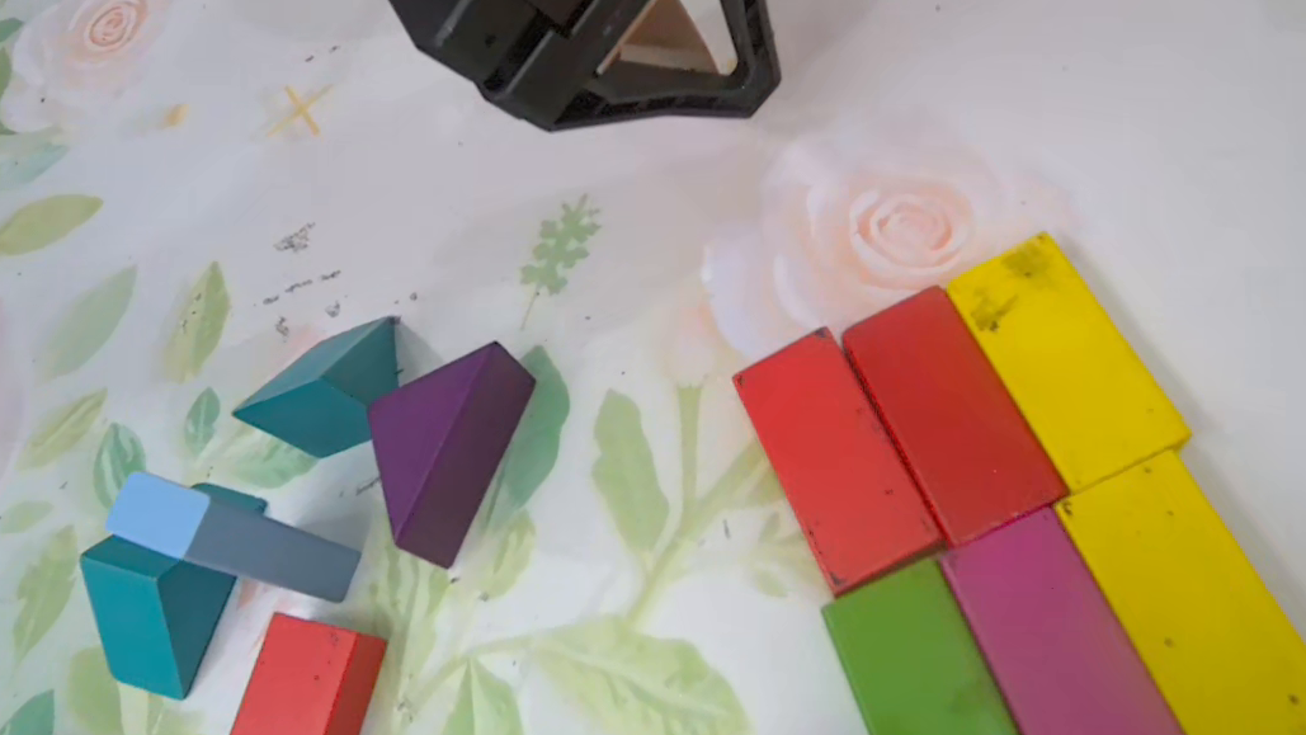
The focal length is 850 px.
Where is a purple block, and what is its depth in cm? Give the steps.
Position in the image: (1093, 717)
Opposite edges: (1009, 706), (1131, 645)
Apparent span = √((1131 - 1009)² + (706 - 645)²) = 136 px
Real span ≈ 2.9 cm
Distance from the camera = focal length × real span / apparent span = 850 × 2.9 / 136 = 18.1 cm
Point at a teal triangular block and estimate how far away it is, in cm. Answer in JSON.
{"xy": [315, 400], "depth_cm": 24.3}
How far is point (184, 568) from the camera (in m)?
0.247
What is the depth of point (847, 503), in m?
0.211
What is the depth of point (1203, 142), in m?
0.242
